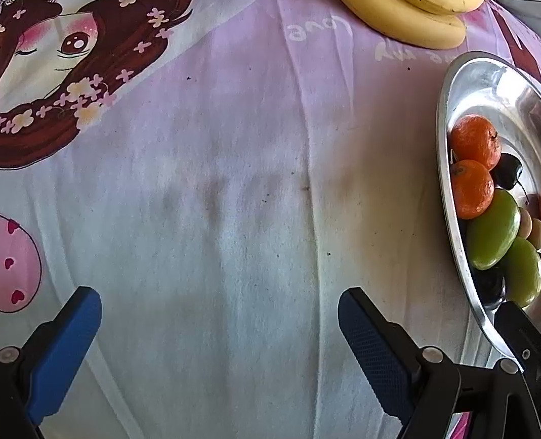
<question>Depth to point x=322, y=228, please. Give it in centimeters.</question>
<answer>From the look of it, point x=322, y=228 is 16.1cm from the camera.</answer>
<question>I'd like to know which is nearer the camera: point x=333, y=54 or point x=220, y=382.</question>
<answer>When point x=333, y=54 and point x=220, y=382 are compared by distance to the camera, the closer is point x=220, y=382.</answer>
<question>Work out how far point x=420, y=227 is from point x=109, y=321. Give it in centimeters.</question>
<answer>In the real scene, point x=420, y=227 and point x=109, y=321 are separated by 18.0cm, point to point.</answer>
